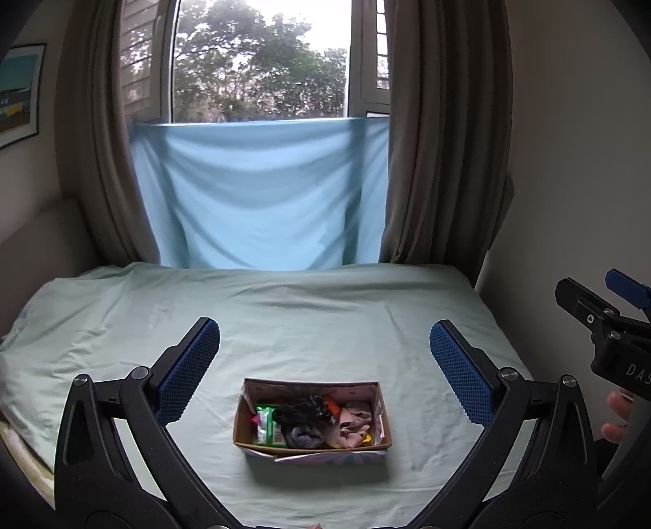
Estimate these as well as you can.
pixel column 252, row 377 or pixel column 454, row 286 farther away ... pixel column 454, row 286
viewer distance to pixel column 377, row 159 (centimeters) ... 100.4
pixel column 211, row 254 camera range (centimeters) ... 117.5
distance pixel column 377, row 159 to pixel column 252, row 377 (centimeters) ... 94.2
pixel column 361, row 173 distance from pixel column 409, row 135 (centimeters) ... 31.8
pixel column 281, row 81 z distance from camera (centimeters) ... 91.0
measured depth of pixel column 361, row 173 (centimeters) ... 105.8
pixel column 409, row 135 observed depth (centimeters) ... 77.7
